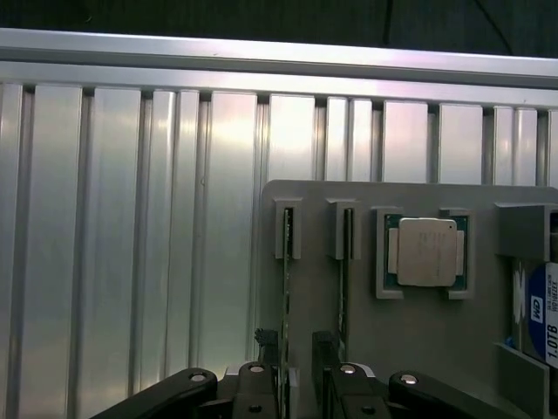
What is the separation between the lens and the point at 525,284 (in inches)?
8.43

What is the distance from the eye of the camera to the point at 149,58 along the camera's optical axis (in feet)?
0.770

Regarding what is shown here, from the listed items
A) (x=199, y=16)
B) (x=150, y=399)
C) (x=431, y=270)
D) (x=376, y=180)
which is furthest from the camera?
(x=199, y=16)

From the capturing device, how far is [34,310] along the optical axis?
0.227 m

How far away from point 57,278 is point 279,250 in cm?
15.2

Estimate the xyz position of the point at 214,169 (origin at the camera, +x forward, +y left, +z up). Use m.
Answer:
(0.234, 0.043, 0.030)

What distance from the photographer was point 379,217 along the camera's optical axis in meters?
0.219

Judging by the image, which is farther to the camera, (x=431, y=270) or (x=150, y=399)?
(x=431, y=270)

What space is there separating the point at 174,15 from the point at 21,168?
1062 mm

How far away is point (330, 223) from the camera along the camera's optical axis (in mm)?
222

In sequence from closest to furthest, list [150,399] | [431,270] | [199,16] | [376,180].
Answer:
[150,399]
[431,270]
[376,180]
[199,16]

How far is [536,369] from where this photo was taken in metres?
0.198

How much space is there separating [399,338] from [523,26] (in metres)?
1.396

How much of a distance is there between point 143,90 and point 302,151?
0.117 m

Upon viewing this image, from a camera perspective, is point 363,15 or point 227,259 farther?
point 363,15

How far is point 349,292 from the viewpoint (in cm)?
20.5

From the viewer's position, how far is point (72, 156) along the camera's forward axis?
0.756 feet

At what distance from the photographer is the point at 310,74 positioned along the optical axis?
0.244 meters

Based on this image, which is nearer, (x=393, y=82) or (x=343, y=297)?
(x=343, y=297)

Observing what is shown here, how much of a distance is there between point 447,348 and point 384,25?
3.831 ft

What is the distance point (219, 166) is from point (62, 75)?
12.4 cm

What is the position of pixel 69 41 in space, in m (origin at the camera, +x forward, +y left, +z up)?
(0.231, 0.142, 0.117)

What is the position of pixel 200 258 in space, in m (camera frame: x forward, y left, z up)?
(0.233, 0.052, -0.031)
